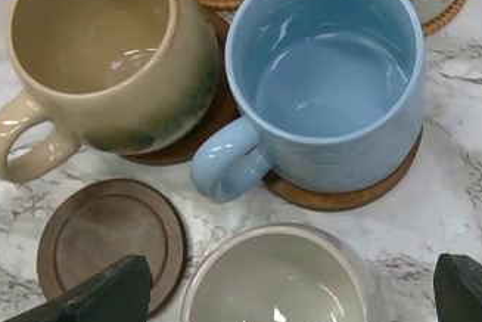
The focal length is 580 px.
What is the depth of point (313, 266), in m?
0.28
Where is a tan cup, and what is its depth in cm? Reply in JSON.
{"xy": [114, 50], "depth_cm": 34.5}
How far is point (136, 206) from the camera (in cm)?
34.5
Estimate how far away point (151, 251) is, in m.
0.34
